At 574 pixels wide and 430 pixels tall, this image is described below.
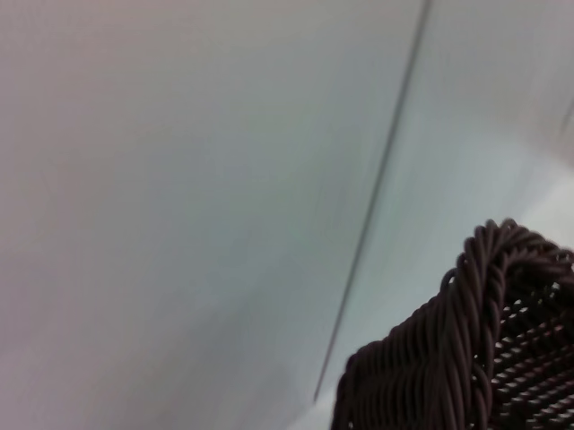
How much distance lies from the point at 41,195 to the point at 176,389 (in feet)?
0.451

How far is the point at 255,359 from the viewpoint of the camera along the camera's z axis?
0.306 meters

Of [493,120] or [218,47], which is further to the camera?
[493,120]

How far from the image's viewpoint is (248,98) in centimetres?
19.5

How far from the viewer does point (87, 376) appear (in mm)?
205

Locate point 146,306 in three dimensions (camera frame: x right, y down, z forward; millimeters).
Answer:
(-51, 34, 210)

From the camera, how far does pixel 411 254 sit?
1.380 feet

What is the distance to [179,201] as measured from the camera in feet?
0.639

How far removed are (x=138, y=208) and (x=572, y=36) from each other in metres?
0.387

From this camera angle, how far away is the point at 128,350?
0.706 feet

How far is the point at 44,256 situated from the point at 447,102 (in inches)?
9.73

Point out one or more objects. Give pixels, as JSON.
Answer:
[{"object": "black basket", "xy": [466, 359]}]

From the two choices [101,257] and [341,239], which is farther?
[341,239]

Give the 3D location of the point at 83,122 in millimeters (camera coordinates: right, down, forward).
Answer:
(-54, -26, 150)

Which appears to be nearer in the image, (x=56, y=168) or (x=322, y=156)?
(x=56, y=168)

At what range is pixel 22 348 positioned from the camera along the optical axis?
174 millimetres

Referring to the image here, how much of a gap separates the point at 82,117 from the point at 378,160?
0.184 meters

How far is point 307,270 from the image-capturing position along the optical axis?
11.77 inches
